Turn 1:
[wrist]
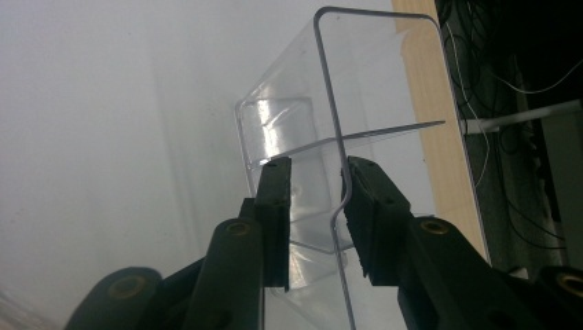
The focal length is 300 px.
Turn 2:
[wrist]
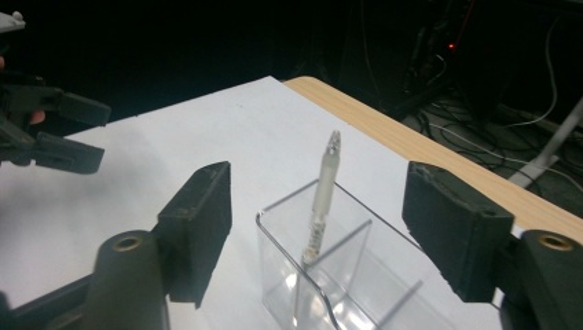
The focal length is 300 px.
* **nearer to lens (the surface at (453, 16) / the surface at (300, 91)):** the surface at (300, 91)
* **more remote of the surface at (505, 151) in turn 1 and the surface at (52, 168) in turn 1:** the surface at (505, 151) in turn 1
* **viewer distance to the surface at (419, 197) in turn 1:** 0.26 m
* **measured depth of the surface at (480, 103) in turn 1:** 1.50 m
